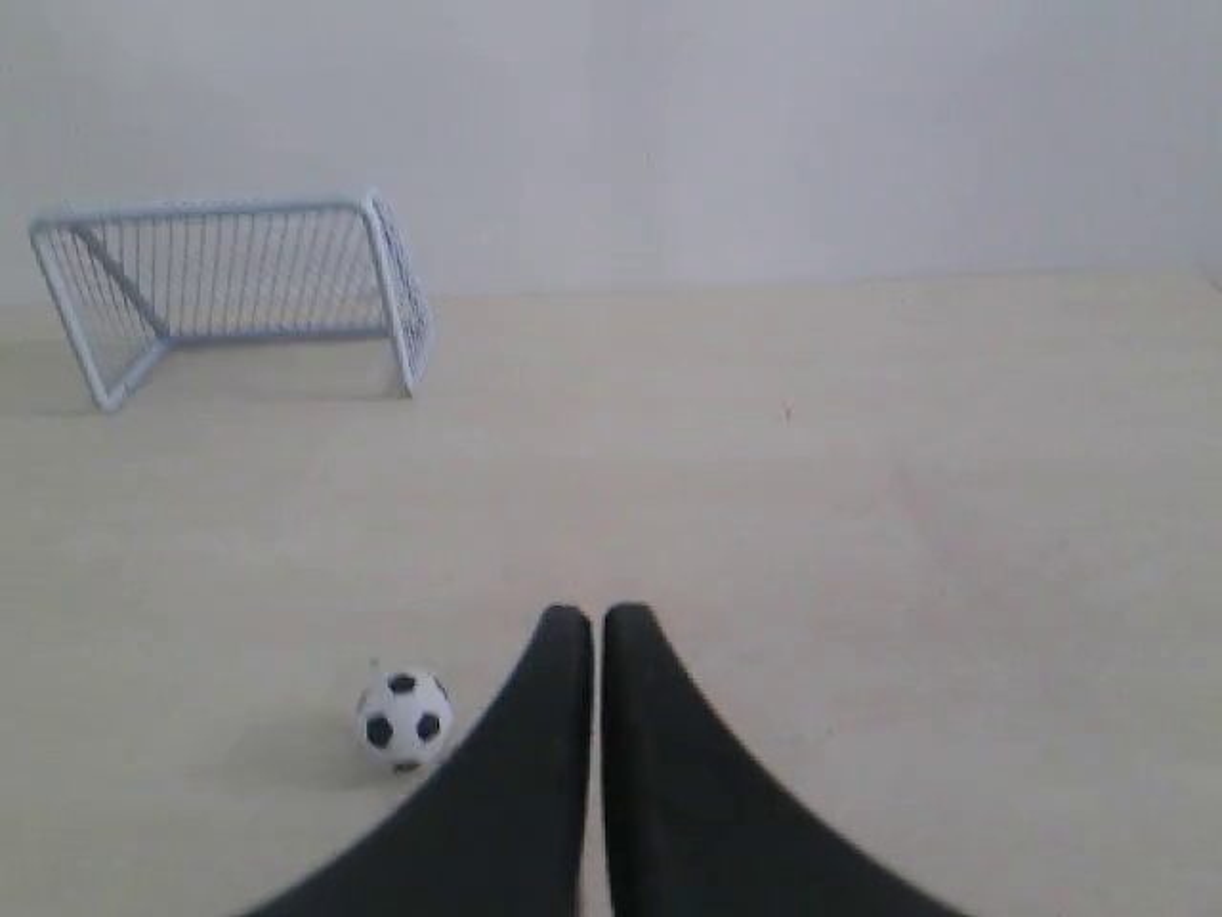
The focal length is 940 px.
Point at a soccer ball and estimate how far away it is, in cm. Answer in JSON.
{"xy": [405, 715], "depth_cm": 34.6}
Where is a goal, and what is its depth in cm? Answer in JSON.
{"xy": [146, 281], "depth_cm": 68.0}
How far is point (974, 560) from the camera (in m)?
0.436
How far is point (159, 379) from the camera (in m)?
0.648
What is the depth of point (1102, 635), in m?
0.393
